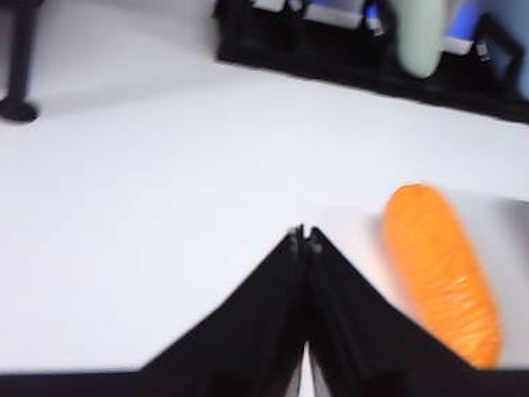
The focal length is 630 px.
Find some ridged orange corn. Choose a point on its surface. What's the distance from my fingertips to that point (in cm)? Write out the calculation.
Where the fingertips would meet: at (304, 248), depth ≈ 13.3 cm
Ridged orange corn: at (428, 245), depth ≈ 37.2 cm
Ahead = object depth − fingertip depth = 37.2 − 13.3 = 23.9 cm
Right of the fingertips ≈ 7.3 cm
Down from the fingertips ≈ 4.6 cm
Straight-line distance = √(ahead² + right² + down²) = √(23.9² + 7.3² + 4.6²) = 25.4 cm
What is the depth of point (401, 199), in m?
0.41
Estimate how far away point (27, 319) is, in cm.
30.3
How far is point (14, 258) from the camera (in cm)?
33.1
